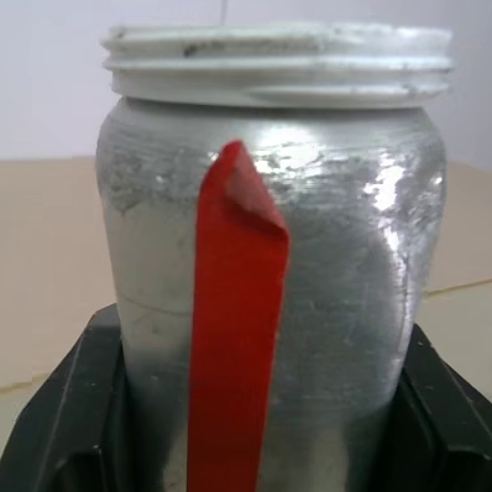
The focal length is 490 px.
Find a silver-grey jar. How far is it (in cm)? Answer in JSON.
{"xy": [354, 171], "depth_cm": 5.4}
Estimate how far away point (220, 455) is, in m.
0.06
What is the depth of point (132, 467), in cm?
7.2
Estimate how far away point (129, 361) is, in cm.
6.8
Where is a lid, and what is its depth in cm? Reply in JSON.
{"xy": [304, 78], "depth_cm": 5.3}
